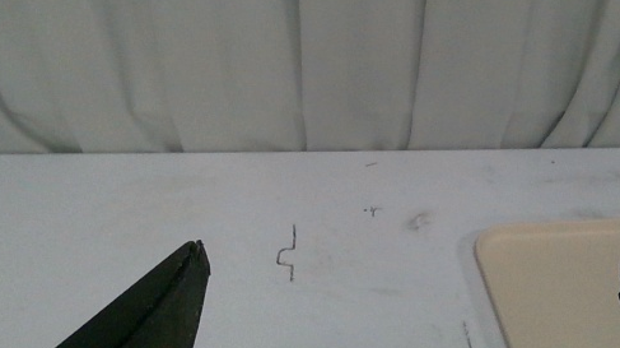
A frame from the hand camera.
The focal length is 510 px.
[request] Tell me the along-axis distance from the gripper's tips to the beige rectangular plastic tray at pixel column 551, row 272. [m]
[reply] 0.243 meters
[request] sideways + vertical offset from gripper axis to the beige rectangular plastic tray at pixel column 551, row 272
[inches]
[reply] 6.3 inches to the right and 9.8 inches down
